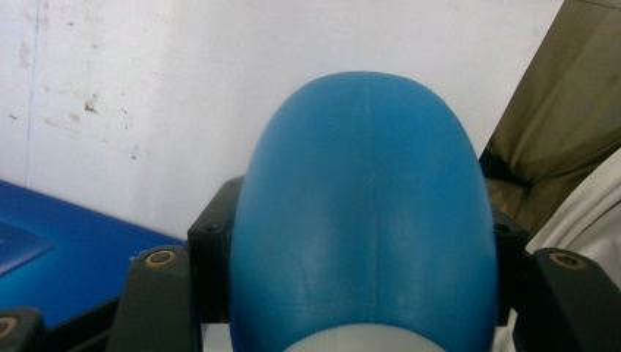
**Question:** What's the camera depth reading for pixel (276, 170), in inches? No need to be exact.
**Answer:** 3

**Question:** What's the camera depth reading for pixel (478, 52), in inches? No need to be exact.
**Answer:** 8

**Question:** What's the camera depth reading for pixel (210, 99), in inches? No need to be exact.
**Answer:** 8

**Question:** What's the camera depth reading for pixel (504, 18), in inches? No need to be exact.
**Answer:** 8

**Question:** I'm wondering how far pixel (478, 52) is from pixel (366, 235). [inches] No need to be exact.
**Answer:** 7

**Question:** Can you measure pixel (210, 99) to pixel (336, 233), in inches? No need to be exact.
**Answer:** 7

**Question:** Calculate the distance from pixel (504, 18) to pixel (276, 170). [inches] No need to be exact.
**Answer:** 8

